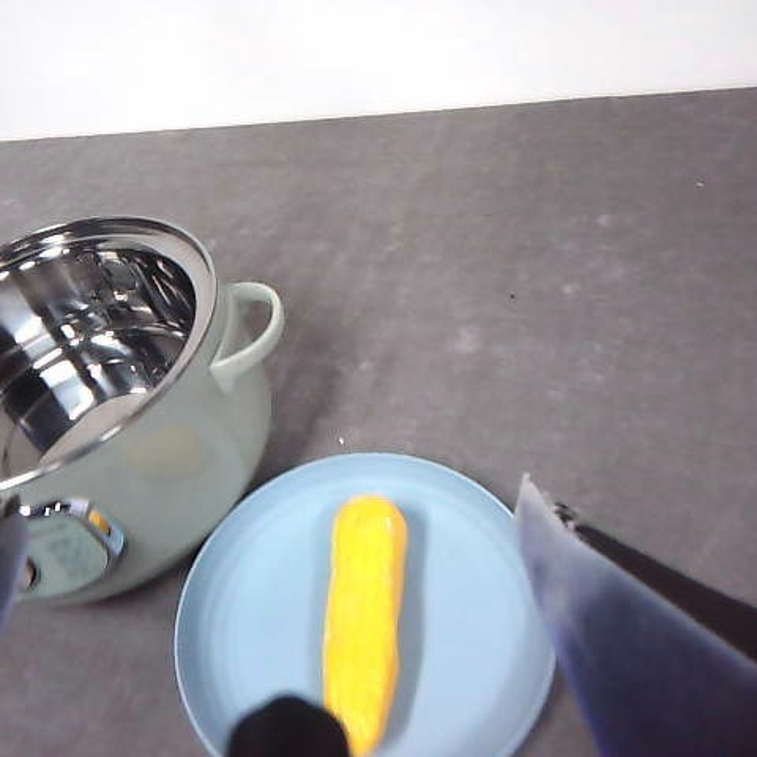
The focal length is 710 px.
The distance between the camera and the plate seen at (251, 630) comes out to 40 cm.
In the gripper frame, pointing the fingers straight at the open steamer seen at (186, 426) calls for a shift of 5 cm to the left and 9 cm down.
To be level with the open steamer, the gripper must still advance 23 cm.
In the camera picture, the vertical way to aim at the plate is down.
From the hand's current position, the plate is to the left.
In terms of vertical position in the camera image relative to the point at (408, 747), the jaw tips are further up.
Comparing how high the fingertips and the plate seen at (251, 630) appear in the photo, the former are higher.
